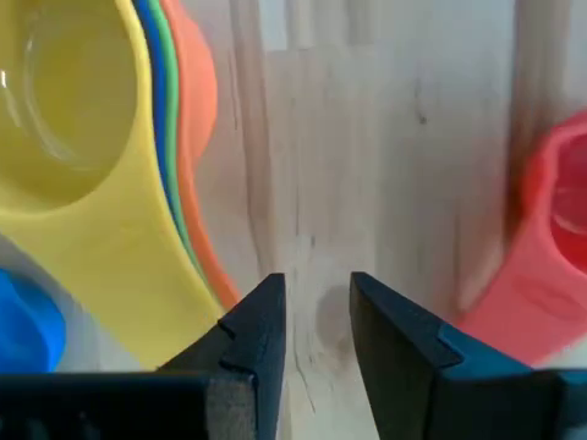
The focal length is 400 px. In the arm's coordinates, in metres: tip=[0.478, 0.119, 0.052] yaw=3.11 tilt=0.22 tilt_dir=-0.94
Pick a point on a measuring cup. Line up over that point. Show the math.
Measuring cup: at (582, 274)
Spot straight below the gripper: (327, 243)
Gap right in the image: about 0.081 m
Gap up in the image: about 0.000 m
Image right, in the arm's axes = (cos(yaw), sin(yaw)) = (cos(3.11), sin(3.11)) = (-1.000, 0.032)
Image up, in the arm's axes = (-sin(yaw), cos(yaw)) = (-0.032, -1.000)
Move = gap right * image right + gap up * image up = 0.081 * (-1.000, 0.032) + 0.000 * (-0.032, -1.000) = (-0.081, 0.003) m
Goal = tip + move = (0.478, 0.119) + (-0.081, 0.003) = (0.397, 0.122) m
Distance to move = sqrt((-0.081)^2 + 0.003^2) = 0.081 m
Lined up before moving (within 0.02 m)? 0.081 >= 0.02, so no
